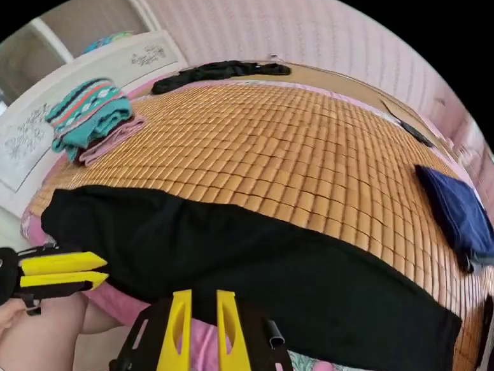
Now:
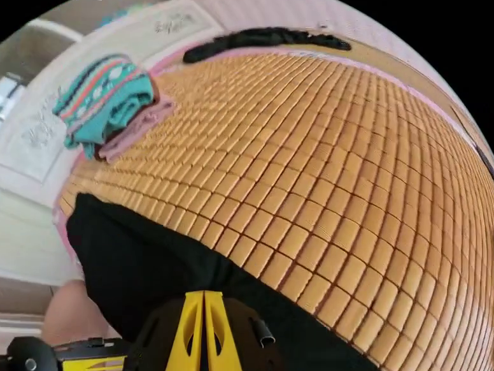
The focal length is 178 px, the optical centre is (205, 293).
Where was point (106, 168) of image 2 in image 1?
[83, 170]
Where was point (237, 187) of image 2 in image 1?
[193, 162]
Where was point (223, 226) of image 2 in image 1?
[183, 183]
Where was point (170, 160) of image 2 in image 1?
[142, 155]
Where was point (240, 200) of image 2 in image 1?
[195, 168]
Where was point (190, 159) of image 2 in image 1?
[158, 154]
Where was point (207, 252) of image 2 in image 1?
[173, 196]
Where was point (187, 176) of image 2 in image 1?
[156, 162]
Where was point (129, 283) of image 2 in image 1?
[106, 235]
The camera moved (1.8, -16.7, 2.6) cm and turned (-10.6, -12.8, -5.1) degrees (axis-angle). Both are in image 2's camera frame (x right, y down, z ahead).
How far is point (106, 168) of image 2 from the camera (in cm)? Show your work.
In image 1: (83, 170)
Lens distortion: too large to triangulate
Depth: about 41.3 cm
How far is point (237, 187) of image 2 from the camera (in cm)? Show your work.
In image 1: (193, 162)
Lens distortion: too large to triangulate
Depth: about 22.4 cm
